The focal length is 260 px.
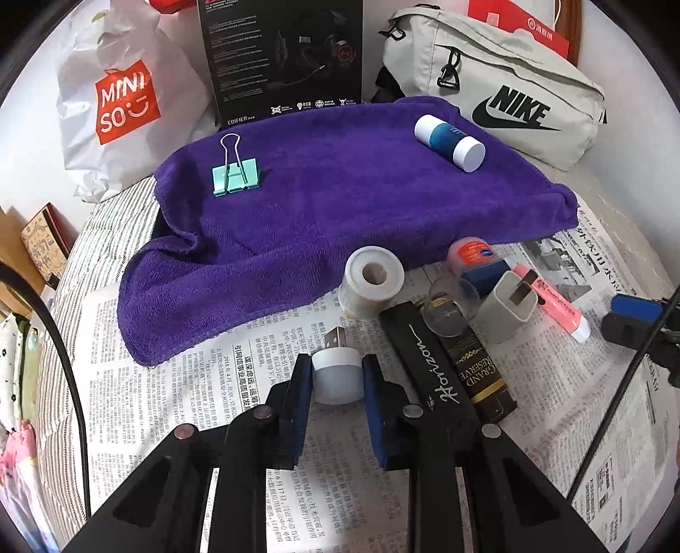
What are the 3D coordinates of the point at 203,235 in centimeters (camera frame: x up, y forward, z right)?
(4.4, 17.1, -9.8)

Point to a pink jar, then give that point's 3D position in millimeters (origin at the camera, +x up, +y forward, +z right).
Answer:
(472, 253), at (25, 141, 82)

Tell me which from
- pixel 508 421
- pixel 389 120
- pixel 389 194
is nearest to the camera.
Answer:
pixel 508 421

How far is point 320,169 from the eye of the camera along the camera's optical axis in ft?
0.71

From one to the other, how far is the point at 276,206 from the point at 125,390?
0.17 meters

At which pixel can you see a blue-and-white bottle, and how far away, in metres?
(451, 143), 0.205 metres

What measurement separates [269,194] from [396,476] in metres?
0.21

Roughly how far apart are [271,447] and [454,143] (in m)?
0.27

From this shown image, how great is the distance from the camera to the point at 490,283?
0.13 m

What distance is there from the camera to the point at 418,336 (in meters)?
0.12

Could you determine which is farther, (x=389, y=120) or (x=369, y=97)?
(x=369, y=97)

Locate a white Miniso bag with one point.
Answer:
[123,102]

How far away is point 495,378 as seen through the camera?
10.9cm

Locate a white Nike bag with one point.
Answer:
[510, 94]

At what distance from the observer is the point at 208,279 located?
117 mm

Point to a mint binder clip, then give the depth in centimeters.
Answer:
(235,175), 19.8 centimeters

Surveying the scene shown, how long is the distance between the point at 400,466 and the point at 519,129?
407mm

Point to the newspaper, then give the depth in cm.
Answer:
(213, 404), 11.8 cm

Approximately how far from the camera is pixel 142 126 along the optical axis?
18.8 centimetres

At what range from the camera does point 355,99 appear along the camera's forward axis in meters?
0.31

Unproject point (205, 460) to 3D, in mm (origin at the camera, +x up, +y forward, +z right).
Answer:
(-50, 60, -40)

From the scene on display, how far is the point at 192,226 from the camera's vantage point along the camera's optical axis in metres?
0.17

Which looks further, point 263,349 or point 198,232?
point 198,232
